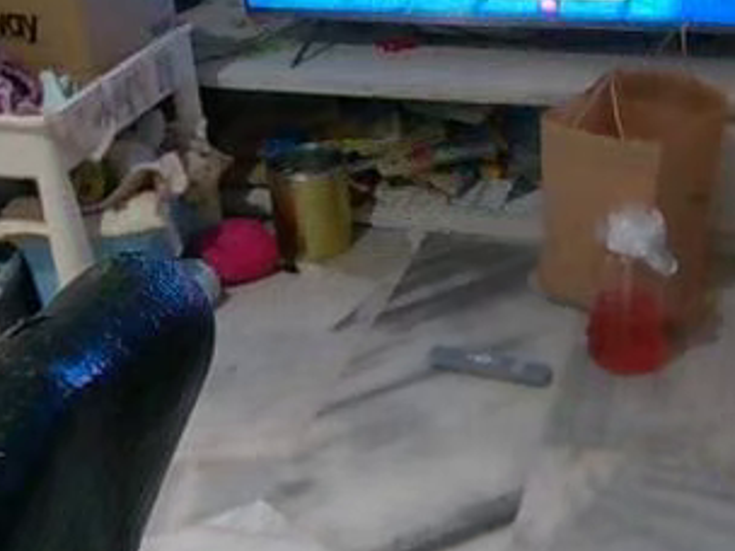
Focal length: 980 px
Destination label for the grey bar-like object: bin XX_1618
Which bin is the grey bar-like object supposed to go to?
It should go to bin XX_1618.
Which is at less depth: the point at (189, 361) or the red spray bottle at (627, 298)?
the point at (189, 361)
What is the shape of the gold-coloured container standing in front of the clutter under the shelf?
Cylindrical, like a can
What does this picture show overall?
It shows a cluttered indoor floor with a brown bag, a bottle of red liquid and a grey bar-like object, below a shelf with a lit screen on it.
What's the distance from my viewpoint to the point at (443, 496)?
3.9 ft
